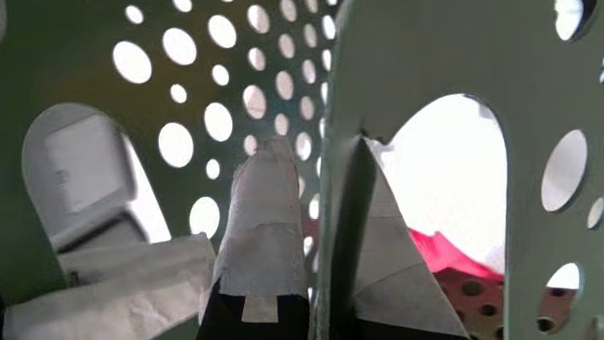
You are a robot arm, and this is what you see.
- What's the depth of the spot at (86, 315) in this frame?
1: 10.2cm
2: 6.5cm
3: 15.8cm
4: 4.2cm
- 3
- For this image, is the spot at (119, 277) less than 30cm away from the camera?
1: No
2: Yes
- 2
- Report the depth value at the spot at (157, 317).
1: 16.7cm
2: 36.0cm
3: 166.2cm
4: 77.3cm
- 1
